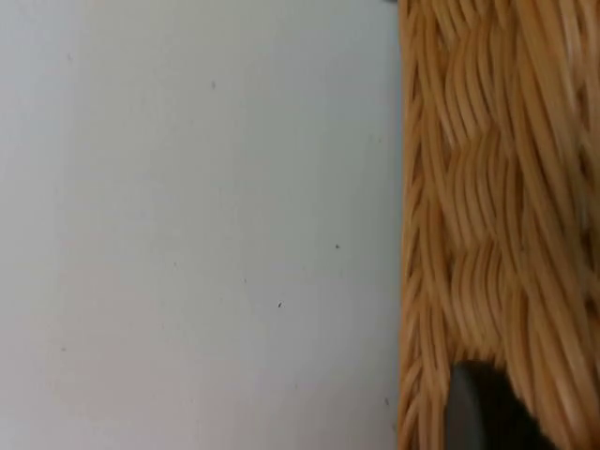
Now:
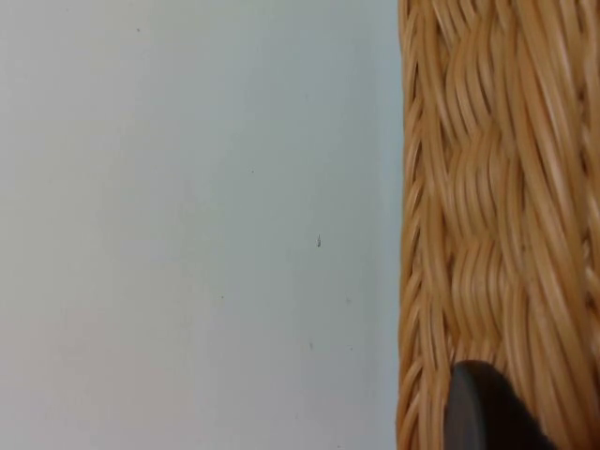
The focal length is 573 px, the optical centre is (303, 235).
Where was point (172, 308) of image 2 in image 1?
out of view
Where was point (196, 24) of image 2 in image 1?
out of view
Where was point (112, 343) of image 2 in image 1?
out of view
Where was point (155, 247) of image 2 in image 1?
out of view
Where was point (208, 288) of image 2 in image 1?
out of view
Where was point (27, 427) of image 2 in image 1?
out of view
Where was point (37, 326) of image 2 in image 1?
out of view
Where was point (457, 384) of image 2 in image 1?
on the gripper
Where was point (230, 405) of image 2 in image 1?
out of view
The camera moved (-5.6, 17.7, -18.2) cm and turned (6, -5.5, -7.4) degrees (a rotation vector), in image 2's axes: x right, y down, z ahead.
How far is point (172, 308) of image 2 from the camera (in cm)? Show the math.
Same point in image 1: out of view, so can't triangulate
Depth ≈ 28.2 cm
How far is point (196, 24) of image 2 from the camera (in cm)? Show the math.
Same point in image 1: out of view, so can't triangulate
Depth ≈ 31.6 cm
